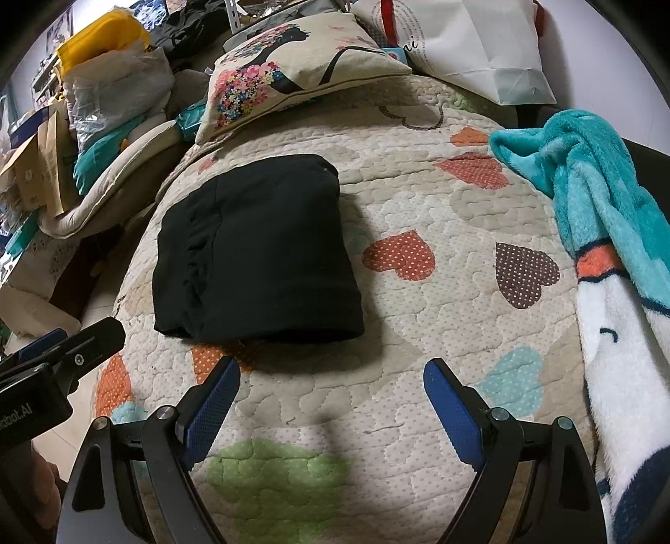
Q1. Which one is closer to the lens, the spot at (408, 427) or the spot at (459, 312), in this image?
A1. the spot at (408, 427)

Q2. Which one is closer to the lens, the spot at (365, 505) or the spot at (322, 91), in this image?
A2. the spot at (365, 505)

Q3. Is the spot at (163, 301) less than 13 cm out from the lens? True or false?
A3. false

